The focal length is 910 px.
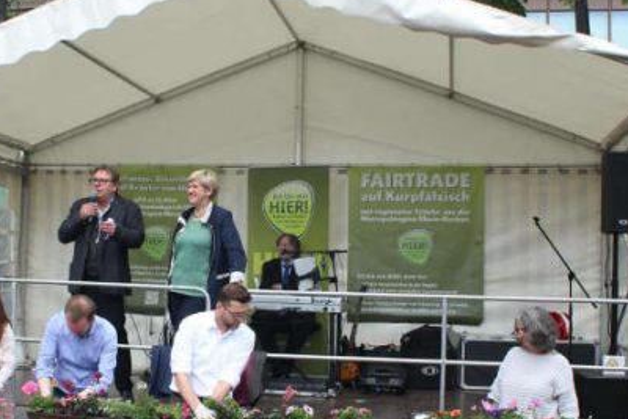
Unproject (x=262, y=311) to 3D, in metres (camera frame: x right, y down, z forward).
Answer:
(-0.44, 0.88, 7.84)

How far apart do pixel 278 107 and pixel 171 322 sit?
3.56 m

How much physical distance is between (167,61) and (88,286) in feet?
9.50

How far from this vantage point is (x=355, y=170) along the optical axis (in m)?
9.46

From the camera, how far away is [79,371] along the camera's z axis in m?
5.22

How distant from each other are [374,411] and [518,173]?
3.53 m

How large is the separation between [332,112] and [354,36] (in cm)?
127

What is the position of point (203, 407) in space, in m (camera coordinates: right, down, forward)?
(-0.54, 0.97, 4.40)

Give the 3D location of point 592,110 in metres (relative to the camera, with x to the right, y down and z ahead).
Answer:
(2.38, -0.84, 8.02)

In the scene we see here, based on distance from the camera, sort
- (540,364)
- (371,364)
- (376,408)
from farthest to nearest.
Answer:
(371,364)
(376,408)
(540,364)

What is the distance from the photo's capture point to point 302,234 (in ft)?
31.2

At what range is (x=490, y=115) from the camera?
9185 mm

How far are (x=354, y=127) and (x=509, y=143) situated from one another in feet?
5.08

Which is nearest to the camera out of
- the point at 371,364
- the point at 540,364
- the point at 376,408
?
the point at 540,364

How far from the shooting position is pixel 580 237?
917 cm

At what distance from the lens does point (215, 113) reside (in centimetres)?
957

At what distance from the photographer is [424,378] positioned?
8344 mm

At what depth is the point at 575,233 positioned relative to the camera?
30.1ft

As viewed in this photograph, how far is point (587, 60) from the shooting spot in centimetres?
666

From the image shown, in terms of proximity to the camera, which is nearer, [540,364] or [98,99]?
[540,364]

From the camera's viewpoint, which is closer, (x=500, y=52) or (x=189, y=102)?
(x=500, y=52)

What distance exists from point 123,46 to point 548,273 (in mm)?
4688

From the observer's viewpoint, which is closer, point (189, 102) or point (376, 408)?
point (376, 408)
